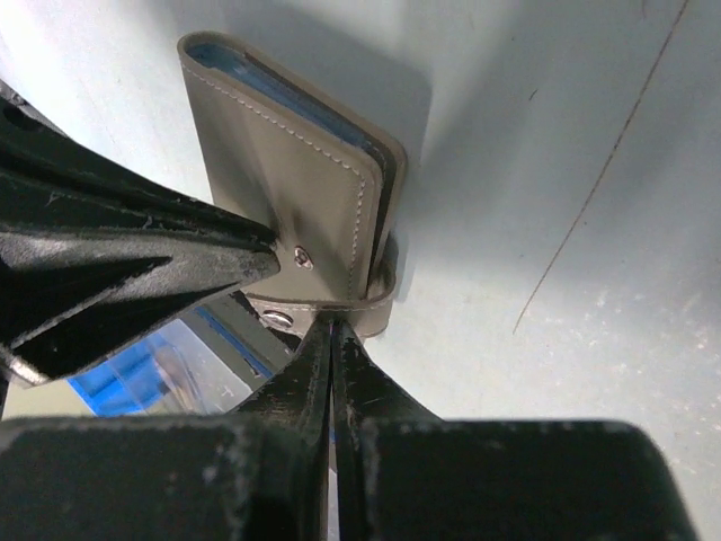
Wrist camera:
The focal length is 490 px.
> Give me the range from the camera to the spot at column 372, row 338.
7.3 inches, roughly.
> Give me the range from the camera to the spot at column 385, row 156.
4.6 inches, roughly.
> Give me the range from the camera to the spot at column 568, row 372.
4.8 inches, roughly.
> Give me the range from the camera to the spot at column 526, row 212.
4.1 inches, roughly.
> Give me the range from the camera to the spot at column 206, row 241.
5.5 inches, roughly.
